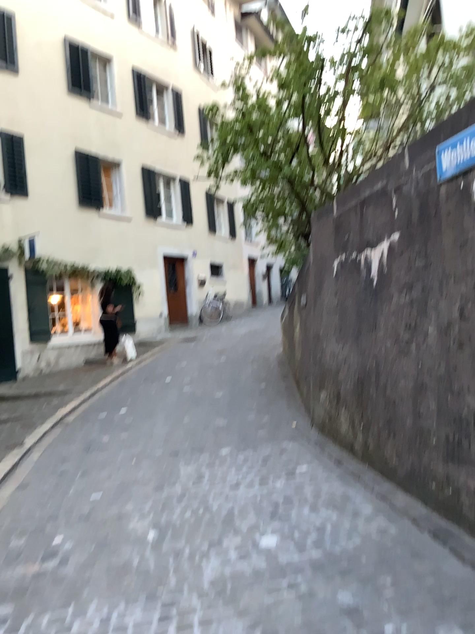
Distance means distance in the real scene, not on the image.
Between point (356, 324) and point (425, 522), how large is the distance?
1.61m

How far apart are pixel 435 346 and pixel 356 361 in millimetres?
1059

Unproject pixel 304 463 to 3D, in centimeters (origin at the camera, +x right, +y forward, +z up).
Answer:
(57, 439, -128)

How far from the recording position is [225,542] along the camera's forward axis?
3166 mm

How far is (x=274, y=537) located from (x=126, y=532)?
3.29 feet

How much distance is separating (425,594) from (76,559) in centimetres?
198

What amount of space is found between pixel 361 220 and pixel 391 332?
1001 millimetres

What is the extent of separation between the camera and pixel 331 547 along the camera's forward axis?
297 centimetres

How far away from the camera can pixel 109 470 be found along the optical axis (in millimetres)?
4789

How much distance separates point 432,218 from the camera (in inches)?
125

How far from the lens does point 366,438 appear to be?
13.0ft

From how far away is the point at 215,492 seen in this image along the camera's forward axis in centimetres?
398

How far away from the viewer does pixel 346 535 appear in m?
3.10

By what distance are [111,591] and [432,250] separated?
8.64 feet

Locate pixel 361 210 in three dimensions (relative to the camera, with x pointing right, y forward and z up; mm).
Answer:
(986, 4160, 786)

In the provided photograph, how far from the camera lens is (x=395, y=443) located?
139 inches

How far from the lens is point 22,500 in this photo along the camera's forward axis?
4324 millimetres

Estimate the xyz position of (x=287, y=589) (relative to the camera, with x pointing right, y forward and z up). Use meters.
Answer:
(0.25, 2.60, -1.38)
